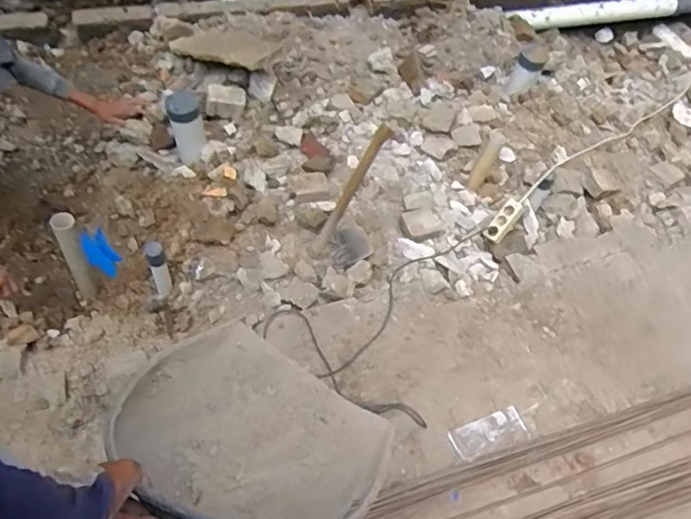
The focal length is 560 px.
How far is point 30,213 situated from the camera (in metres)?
1.957

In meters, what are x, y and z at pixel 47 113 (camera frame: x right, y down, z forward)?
(-1.225, -0.602, 2.296)

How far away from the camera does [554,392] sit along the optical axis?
161.8 centimetres

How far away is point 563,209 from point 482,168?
354 mm

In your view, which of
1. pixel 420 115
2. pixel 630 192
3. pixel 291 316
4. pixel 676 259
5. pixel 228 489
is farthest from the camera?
pixel 420 115

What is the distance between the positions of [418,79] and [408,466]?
1.845m

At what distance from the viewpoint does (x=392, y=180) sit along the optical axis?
220.2 centimetres

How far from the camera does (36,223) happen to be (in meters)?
1.953

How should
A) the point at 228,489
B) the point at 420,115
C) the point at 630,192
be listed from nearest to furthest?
the point at 228,489, the point at 630,192, the point at 420,115

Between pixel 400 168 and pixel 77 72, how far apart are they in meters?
1.503

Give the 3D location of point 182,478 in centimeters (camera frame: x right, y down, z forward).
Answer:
(-24.6, 33.0, 84.1)

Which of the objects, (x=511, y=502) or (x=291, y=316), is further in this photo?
(x=291, y=316)

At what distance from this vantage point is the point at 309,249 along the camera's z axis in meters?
1.928

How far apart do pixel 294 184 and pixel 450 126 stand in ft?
2.483

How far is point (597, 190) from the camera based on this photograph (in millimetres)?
2208

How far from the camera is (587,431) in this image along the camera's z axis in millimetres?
1557

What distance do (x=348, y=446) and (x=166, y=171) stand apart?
5.021 feet

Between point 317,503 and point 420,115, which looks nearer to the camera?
point 317,503

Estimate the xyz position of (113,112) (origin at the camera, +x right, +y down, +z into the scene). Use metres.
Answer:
(-0.809, -0.513, 1.948)

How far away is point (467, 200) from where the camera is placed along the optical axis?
6.915 feet

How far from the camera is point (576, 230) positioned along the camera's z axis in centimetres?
211.4

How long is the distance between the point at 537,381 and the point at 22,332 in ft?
5.073
